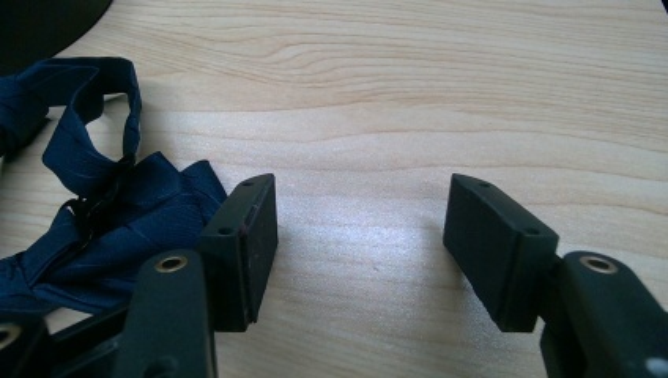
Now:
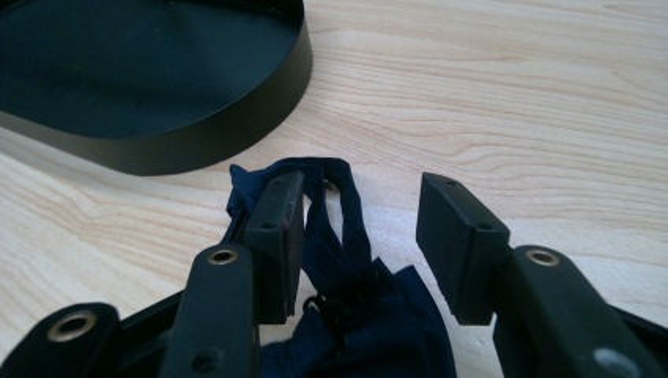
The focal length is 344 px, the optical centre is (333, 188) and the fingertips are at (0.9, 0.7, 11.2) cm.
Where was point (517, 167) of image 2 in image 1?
[330, 61]
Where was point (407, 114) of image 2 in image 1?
[222, 22]
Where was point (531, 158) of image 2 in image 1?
[345, 52]
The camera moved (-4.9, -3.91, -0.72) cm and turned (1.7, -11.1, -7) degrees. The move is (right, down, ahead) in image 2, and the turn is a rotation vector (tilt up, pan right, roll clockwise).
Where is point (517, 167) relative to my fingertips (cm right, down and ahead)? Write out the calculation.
In image 1: (330, 61)
Lens distortion: small
Without the rotation = (330, 61) rotated by (-1.7, 11.1, 7) degrees = (412, 75)
Parallax in x = 412 - 517 = -105 px
Pixels from centre = 412 - 333 = 79 px
Depth = (focal length * move right - pixels from centre * move ahead) / parallax = (344 * (-4.9) - 79 * (-0.72)) / (-105) = (-1685.6 - (-56.88)) / (-105) = -1628.72 / (-105) = 15.5 cm
Right of the camera = (x - centre x) * depth / focal length = (517 - 333) * 15.5 / 344 = 8.3 cm
Down from the camera = (y - centre y) * depth / focal length = (167 - 188) * 15.5 / 344 = -0.9 cm
From the fingertips = (right, down, depth) - fingertips = (8.3, -0.9, 15.5) - (0.9, 0.7, 11.2) = (7.4, -1.6, 4.3) cm
Is that point where the fingertips would close? no
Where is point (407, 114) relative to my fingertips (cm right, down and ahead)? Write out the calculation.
In image 1: (222, 22)
Lens distortion: small
Without the rotation = (222, 22) rotated by (-1.7, 11.1, 7) degrees = (312, 32)
Parallax in x = 312 - 407 = -95 px
Pixels from centre = 312 - 333 = -21 px
Depth = (focal length * move right - pixels from centre * move ahead) / parallax = (344 * (-4.9) - (-21) * (-0.72)) / (-95) = (-1685.6 - 15.12) / (-95) = -1700.72 / (-95) = 17.9 cm
Right of the camera = (x - centre x) * depth / focal length = (407 - 333) * 17.9 / 344 = 3.9 cm
Down from the camera = (y - centre y) * depth / focal length = (114 - 188) * 17.9 / 344 = -3.9 cm
From the fingertips = (right, down, depth) - fingertips = (3.9, -3.9, 17.9) - (0.9, 0.7, 11.2) = (3.0, -4.6, 6.7) cm
Is that point where the fingertips would close? no
